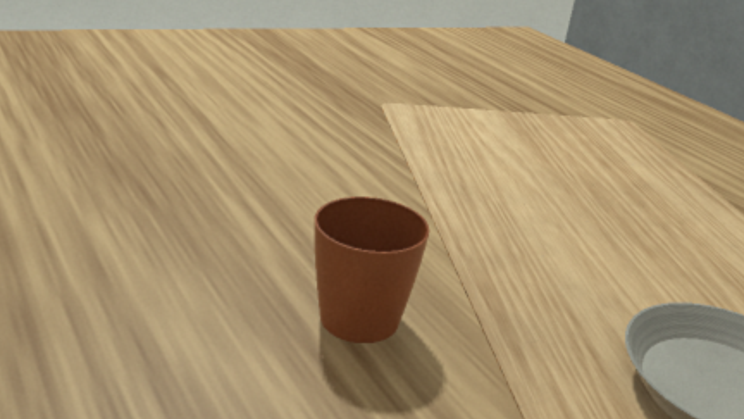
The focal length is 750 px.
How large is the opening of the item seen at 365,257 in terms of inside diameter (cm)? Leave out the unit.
4.7

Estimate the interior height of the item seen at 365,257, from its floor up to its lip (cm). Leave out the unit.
4.3

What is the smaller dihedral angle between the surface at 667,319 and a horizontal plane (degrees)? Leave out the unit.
52

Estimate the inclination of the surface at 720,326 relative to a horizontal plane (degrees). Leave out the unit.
52

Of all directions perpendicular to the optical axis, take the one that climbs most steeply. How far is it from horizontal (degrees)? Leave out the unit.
63

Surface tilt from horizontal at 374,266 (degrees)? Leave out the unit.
85

